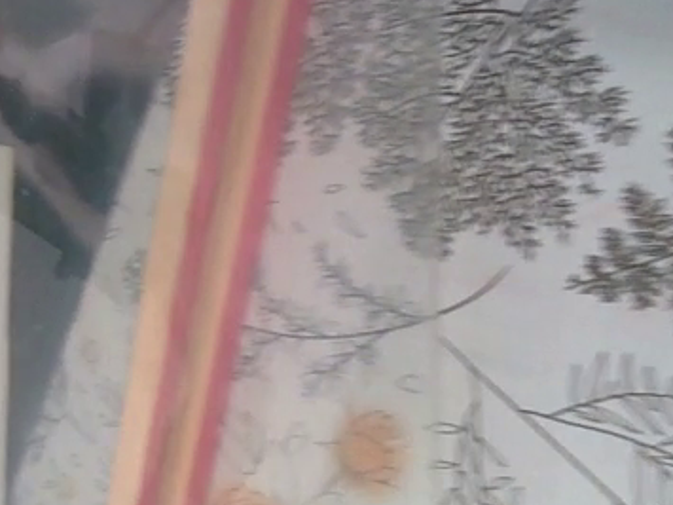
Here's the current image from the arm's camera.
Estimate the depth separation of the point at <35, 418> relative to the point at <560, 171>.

Approximately 13.3 cm.

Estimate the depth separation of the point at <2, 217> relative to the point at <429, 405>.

Approximately 11.5 cm.

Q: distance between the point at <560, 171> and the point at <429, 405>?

Somewhere around 5.7 cm.

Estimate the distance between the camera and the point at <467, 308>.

It's roughly 17.0 cm from the lens.

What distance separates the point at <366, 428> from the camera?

The camera is 18.9 cm from the point at <366, 428>.

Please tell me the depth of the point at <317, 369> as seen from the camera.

Maybe 19.8 cm.

